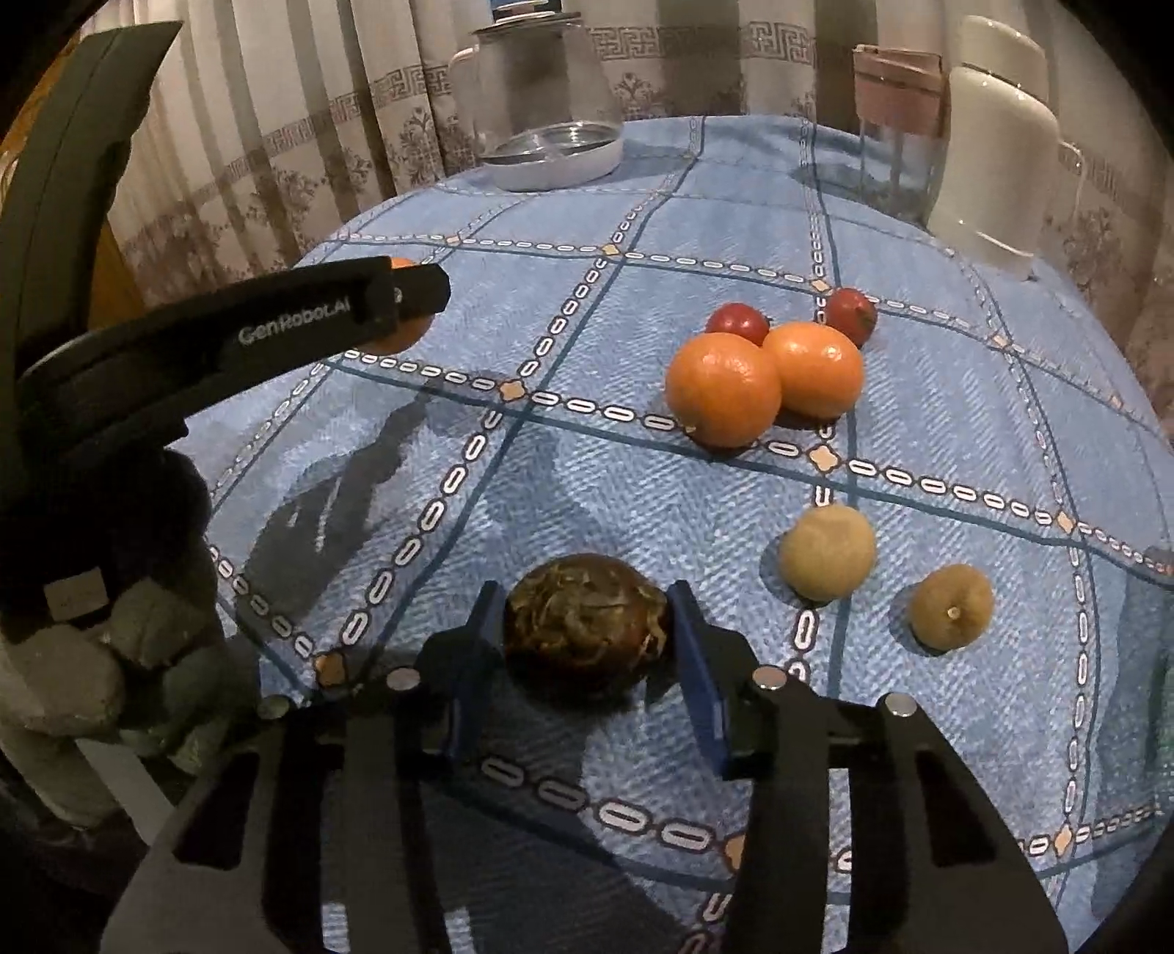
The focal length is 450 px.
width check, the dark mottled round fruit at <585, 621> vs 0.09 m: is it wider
No.
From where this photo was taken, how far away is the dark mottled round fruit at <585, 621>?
The depth of the dark mottled round fruit at <585, 621> is 0.101 m.
